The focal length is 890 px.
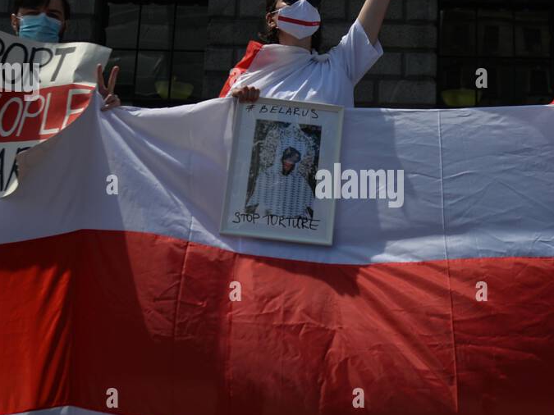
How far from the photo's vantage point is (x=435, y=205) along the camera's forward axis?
12.3ft

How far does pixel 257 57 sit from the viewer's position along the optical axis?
431 cm

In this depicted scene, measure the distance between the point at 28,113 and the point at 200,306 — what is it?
1264 millimetres

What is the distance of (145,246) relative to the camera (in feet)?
12.3

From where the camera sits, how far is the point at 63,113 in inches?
162

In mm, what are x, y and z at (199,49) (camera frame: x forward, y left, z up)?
(11142, 938, 1940)

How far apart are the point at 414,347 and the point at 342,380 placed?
1.02 ft

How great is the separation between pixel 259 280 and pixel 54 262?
0.86 m

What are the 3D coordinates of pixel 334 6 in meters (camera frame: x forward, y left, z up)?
(10.58, -0.68, 2.38)

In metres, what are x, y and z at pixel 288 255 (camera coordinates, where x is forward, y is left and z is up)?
(3.69, -0.05, -0.20)

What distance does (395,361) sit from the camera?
3421mm

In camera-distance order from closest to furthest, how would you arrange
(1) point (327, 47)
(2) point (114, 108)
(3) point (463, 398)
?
(3) point (463, 398), (2) point (114, 108), (1) point (327, 47)

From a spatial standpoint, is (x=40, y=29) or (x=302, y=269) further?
(x=40, y=29)

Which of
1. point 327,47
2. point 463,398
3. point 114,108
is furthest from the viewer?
point 327,47

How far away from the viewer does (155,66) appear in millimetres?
11204

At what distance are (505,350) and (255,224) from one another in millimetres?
1139

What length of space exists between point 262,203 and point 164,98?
7.63 meters

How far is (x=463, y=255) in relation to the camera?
3617 mm

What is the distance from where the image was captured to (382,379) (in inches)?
134

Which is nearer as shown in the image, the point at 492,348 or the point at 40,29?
the point at 492,348

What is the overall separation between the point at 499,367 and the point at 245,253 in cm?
112

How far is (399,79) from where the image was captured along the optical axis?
407 inches

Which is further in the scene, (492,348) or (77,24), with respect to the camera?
(77,24)
